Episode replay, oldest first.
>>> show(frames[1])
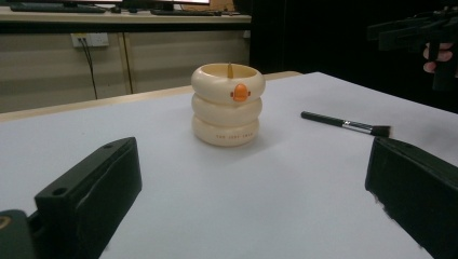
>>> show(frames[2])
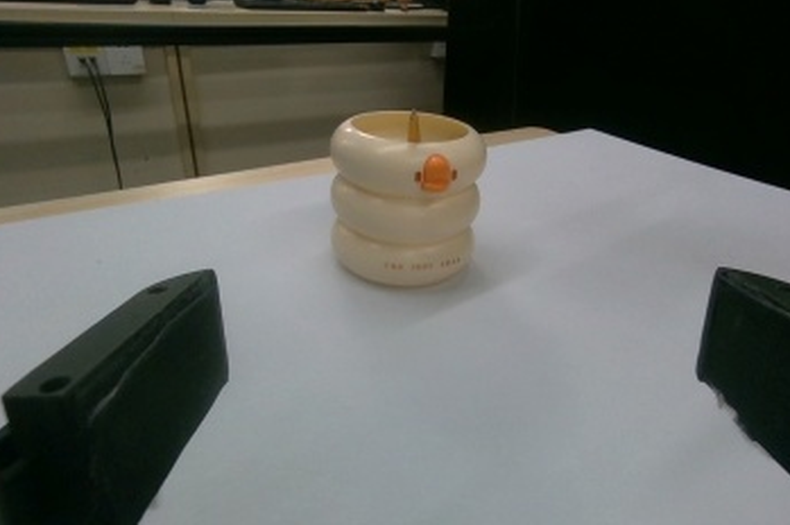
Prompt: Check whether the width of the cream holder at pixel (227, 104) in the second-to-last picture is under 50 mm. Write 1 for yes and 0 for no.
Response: 0

